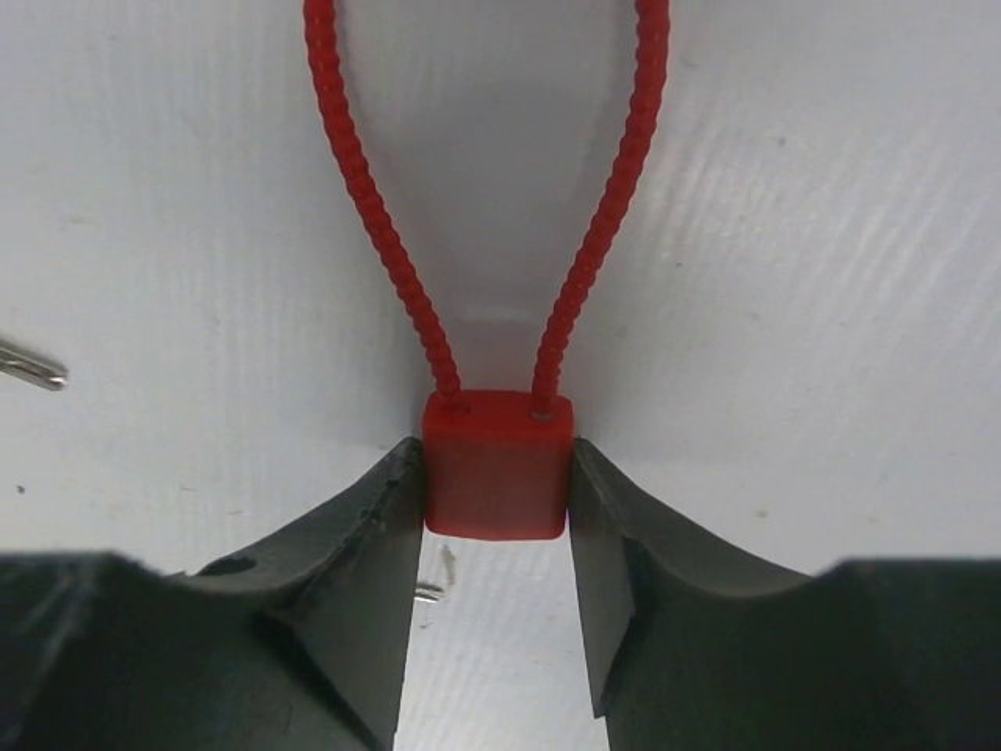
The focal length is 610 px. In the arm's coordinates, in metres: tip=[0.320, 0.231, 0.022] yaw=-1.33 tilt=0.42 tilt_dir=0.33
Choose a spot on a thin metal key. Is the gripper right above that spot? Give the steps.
Thin metal key: pixel (19, 363)
Spot straight below the gripper: (496, 451)
Gap right in the picture ≈ -0.114 m
Gap up in the picture ≈ 0.021 m
Picture right, in the arm's axes = (cos(yaw), sin(yaw)) = (cos(-1.33), sin(-1.33)) = (0.238, -0.971)
Picture up, in the arm's axes = (-sin(yaw), cos(yaw)) = (0.971, 0.238)
Move = gap right × picture right + gap up × picture up = -0.114 × (0.238, -0.971) + 0.021 × (0.971, 0.238) = (-0.007, 0.116) m
New position = tip + move = (0.320, 0.231) + (-0.007, 0.116) = (0.313, 0.347) m
Distance to move = √((-0.007)² + 0.116²) = 0.116 m
Lined up (within 0.02 m)? 0.116 ≥ 0.02, so no
